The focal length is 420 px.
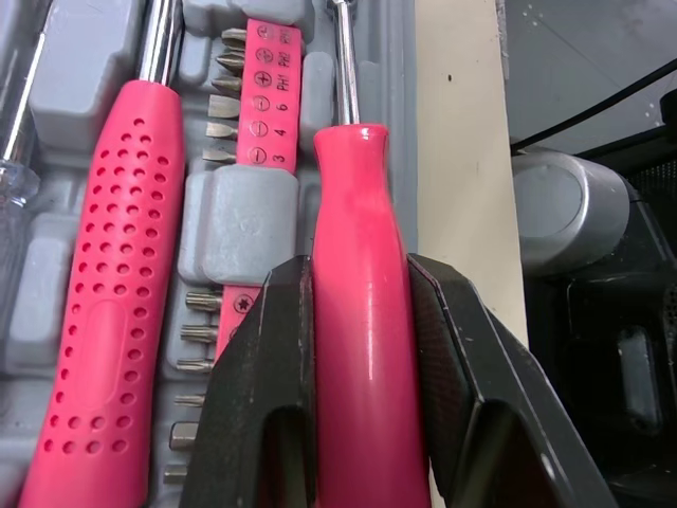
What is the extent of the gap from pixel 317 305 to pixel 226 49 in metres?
0.084

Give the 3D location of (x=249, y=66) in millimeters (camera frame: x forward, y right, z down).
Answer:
(112, -24, -51)

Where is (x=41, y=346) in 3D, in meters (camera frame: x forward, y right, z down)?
(0.089, -0.064, 0.020)

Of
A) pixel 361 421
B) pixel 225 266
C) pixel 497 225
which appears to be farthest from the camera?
pixel 497 225

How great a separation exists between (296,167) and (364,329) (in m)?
0.059

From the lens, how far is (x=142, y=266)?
0.092m

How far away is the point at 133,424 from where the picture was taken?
0.275 feet

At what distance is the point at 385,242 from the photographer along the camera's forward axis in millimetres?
86

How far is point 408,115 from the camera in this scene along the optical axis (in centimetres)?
13.1

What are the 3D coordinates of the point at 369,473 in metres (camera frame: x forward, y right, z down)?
(0.068, 0.005, 0.036)

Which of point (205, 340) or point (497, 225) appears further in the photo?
point (497, 225)

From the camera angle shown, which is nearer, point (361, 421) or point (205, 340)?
point (361, 421)

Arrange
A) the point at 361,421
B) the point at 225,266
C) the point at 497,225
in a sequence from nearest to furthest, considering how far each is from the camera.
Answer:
the point at 361,421, the point at 225,266, the point at 497,225

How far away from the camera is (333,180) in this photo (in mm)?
93

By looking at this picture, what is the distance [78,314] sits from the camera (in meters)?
0.087

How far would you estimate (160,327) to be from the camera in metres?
0.094

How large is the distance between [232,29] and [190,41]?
0.012 meters

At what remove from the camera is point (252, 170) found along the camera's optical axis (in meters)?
0.103

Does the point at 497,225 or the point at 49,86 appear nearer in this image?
the point at 49,86

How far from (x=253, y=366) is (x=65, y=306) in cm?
5.8

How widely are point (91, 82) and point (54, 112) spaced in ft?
0.037

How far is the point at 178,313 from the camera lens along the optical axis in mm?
99

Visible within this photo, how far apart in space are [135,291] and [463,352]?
69mm
